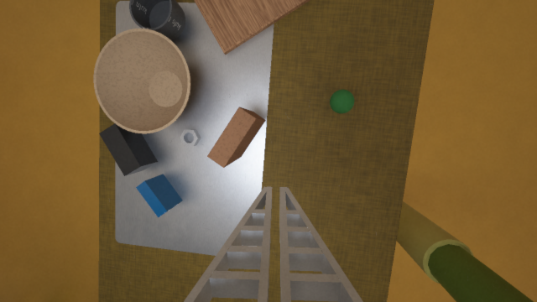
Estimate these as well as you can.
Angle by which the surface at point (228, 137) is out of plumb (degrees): 90
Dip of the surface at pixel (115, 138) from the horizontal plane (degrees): 0
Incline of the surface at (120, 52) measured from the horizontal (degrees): 63
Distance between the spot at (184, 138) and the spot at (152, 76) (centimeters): 14.1
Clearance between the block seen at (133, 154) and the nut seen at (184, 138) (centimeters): 7.5
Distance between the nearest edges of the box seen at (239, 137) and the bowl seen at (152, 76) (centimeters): 8.5
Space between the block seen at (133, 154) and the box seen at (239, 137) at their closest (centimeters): 15.5
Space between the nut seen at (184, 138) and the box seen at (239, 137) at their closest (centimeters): 6.1
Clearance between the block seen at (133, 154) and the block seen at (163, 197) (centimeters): 2.7
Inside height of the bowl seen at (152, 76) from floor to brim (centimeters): 7.8
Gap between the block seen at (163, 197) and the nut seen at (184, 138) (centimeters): 8.3
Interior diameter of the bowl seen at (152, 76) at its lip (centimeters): 16.4
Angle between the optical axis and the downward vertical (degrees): 9
